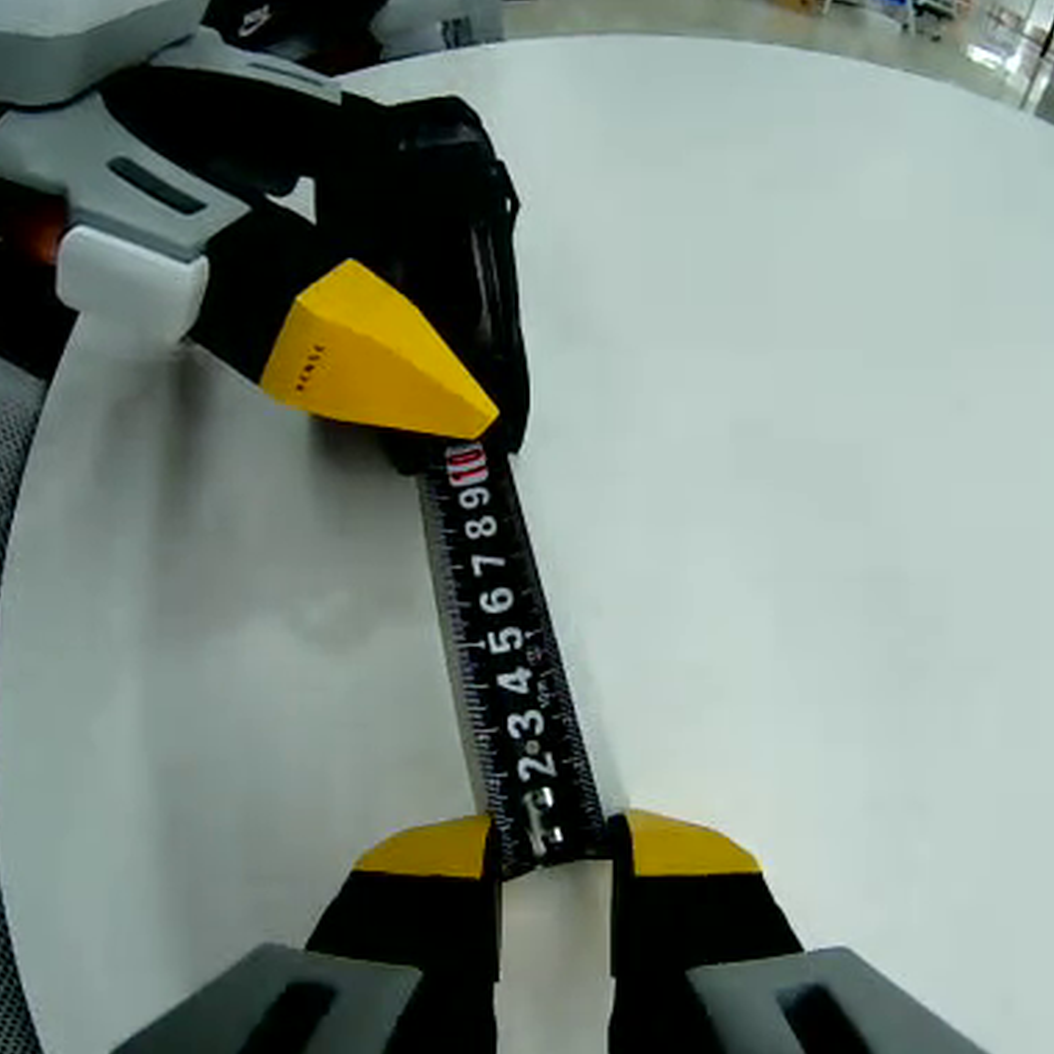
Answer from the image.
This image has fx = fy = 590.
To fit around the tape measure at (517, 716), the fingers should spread 23 mm.
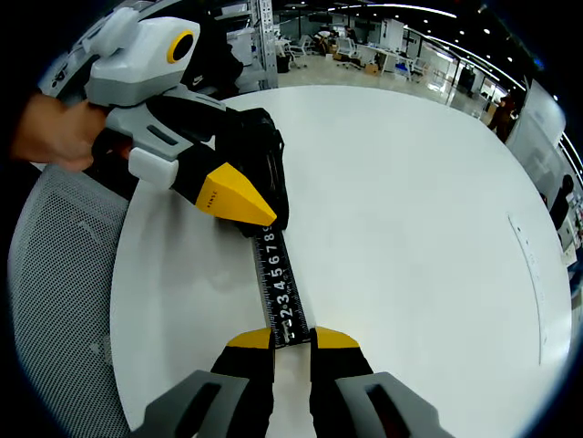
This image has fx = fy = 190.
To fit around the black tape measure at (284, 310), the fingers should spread 22 mm.
